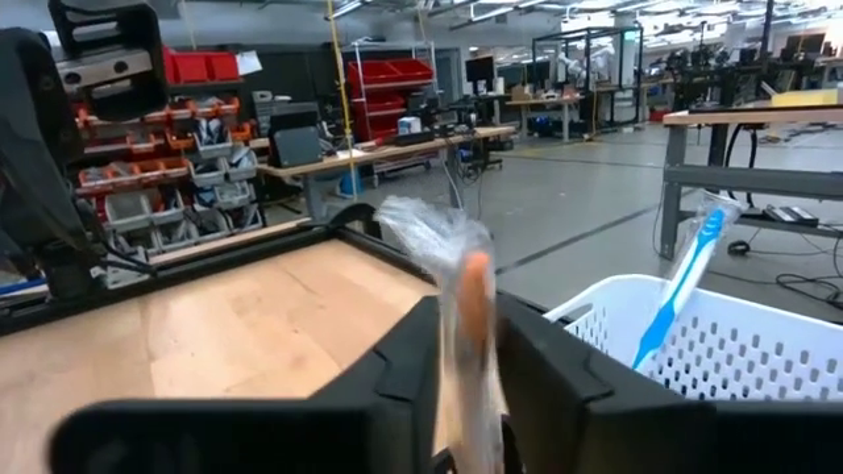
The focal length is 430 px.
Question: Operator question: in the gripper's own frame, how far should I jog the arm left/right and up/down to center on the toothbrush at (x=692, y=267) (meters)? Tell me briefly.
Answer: You'd move 0.162 m to the right and 0.057 m down.

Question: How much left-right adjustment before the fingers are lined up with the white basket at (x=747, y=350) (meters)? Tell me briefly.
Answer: From here, 0.181 m to the right.

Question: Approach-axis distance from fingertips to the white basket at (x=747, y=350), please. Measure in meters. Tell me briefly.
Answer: That'd be 0.115 m.

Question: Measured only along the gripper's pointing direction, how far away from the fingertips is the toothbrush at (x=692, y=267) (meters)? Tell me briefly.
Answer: I'd say 0.153 m.

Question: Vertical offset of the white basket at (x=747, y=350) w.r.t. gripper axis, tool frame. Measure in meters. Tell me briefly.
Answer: Moving 0.094 m down aligns it.

